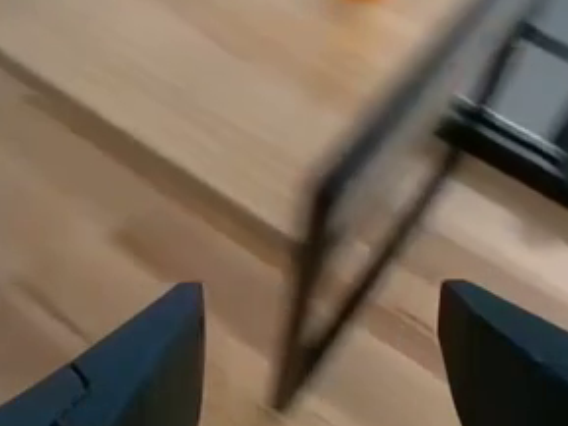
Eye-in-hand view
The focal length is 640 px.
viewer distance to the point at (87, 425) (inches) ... 2.4
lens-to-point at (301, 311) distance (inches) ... 8.2
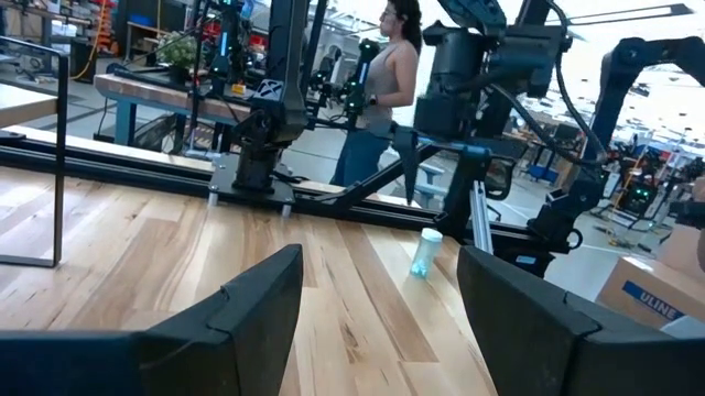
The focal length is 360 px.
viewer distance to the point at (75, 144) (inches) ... 21.4
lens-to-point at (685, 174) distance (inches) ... 160.7
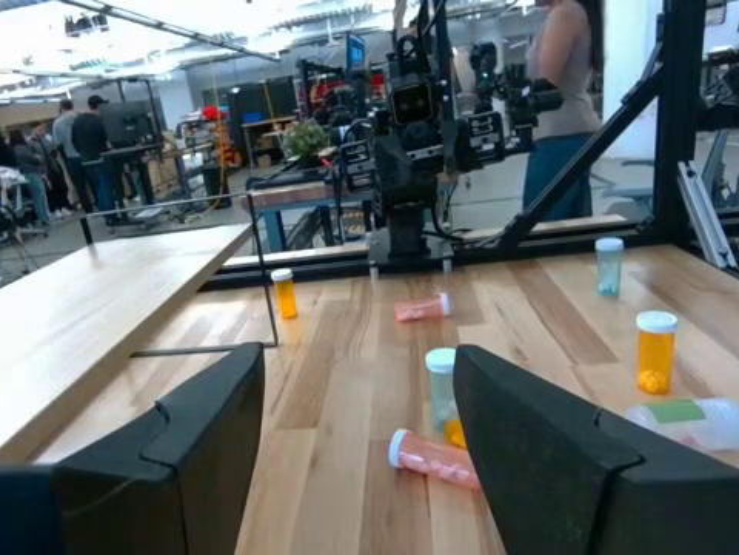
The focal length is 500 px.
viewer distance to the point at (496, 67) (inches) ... 24.6
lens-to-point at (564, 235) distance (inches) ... 31.1
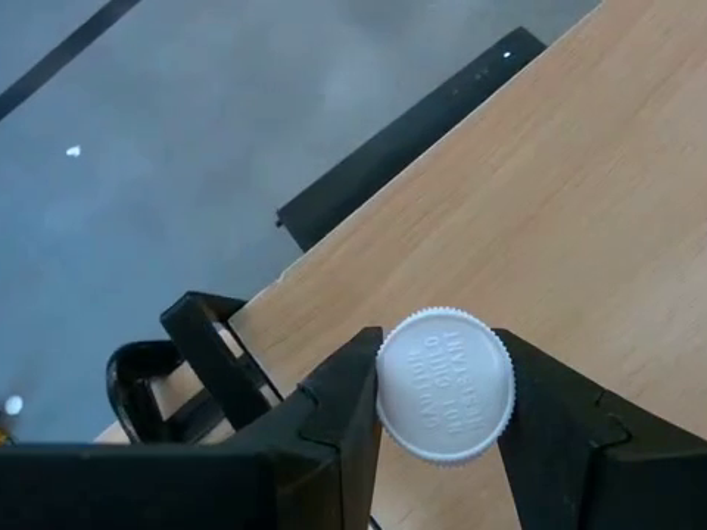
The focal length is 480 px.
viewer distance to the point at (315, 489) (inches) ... 1.8
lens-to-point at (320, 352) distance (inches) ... 6.2
